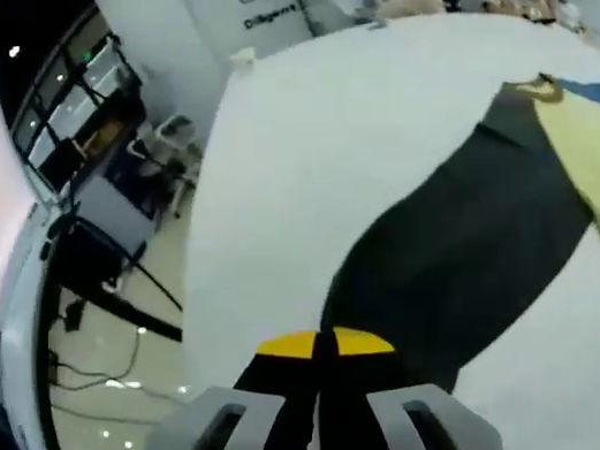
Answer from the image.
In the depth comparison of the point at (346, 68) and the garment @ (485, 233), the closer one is the garment @ (485, 233).
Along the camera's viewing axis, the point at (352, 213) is 191 mm out.
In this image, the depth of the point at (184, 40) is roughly 1531 mm.
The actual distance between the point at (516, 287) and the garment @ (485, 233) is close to 44 mm.
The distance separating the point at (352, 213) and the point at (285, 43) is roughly 2581 mm.
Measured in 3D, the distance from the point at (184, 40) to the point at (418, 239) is 2412 mm.
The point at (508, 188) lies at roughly 142 mm from the camera.
